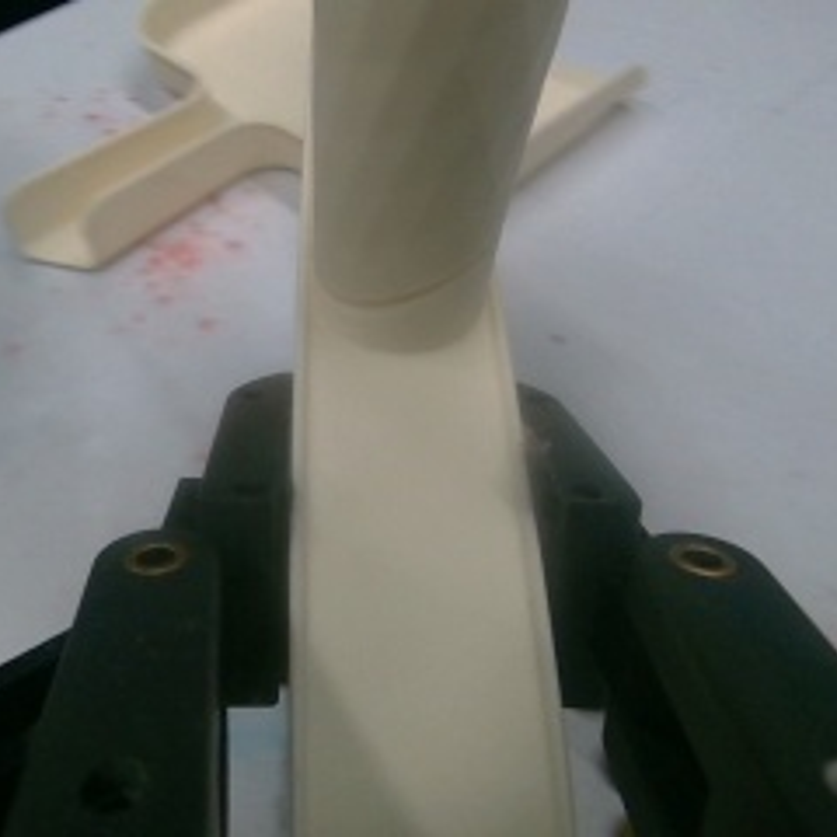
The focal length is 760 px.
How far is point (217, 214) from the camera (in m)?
0.24
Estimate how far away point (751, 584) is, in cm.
6.8
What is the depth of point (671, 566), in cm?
7.0
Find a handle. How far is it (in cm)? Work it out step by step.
Pixel: (99, 200)
Endpoints: (24, 247), (246, 123)
Size in pixels = √((246 − 24)² + (247 − 123)²) = 254 px
Real size ≈ 8.1 cm
Depth = focal length × real size ÷ size in pixels = 760 × 8.1 ÷ 254 = 24.2 cm
